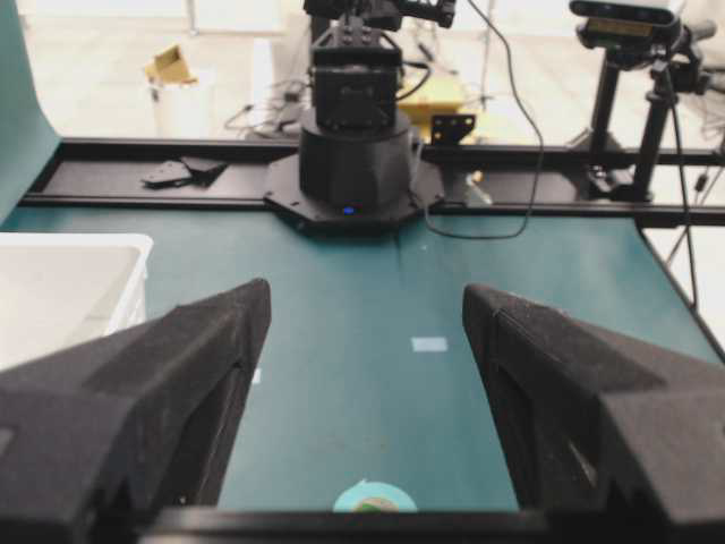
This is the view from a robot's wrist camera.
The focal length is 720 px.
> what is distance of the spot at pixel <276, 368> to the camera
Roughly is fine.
58 centimetres
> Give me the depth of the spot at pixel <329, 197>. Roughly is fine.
80 centimetres
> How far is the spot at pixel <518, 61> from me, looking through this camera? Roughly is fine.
420 centimetres
